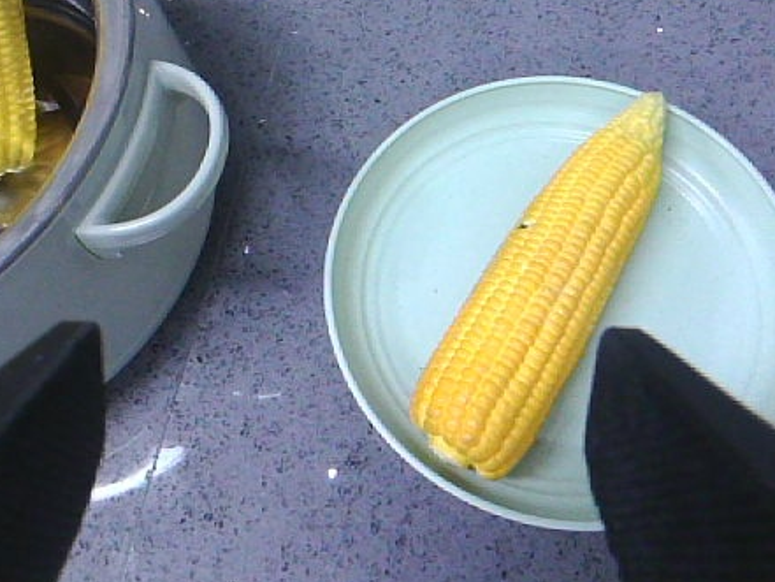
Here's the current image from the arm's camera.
Query: Measure the sideways offset of the green plate from the jaws.
Result: Right by 6.0 inches.
Query: What's the forward offset of the green plate from the fingertips along the tool axis?
Result: 8.9 inches.
